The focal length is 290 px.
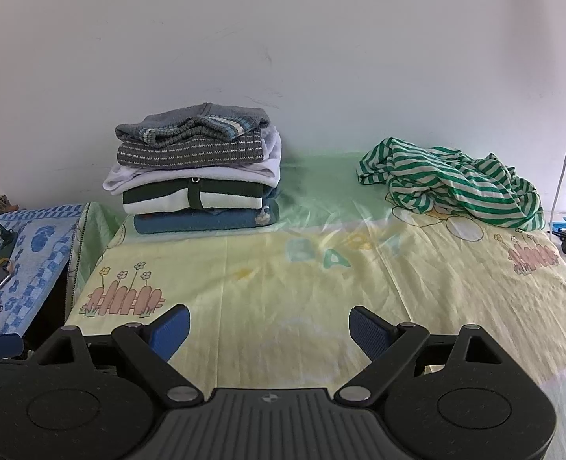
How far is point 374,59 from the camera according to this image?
0.485 m

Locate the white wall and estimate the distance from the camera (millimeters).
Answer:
(272, 52), 482 millimeters

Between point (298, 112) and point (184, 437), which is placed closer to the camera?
point (184, 437)

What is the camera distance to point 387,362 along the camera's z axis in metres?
0.071

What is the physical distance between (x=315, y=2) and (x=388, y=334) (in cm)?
55.8

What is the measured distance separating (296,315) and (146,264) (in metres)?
0.236

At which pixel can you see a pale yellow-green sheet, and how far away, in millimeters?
(296, 292), 353 millimeters

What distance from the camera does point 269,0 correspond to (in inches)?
16.40

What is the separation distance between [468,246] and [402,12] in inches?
17.58

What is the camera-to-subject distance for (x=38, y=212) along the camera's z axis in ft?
1.949

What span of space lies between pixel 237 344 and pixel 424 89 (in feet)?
1.924

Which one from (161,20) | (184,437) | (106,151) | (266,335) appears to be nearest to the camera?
(184,437)

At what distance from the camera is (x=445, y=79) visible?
495mm

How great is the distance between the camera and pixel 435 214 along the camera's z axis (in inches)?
18.11

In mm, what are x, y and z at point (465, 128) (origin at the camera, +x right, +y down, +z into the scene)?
(426, -237, 559)

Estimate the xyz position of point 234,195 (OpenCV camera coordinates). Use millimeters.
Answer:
(-67, -48, 403)

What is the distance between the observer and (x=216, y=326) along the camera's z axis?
319 mm

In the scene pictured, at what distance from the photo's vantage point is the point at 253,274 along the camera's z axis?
38.0 centimetres

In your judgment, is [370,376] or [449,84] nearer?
[370,376]

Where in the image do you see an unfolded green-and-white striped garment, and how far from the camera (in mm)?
(453, 186), 426 mm
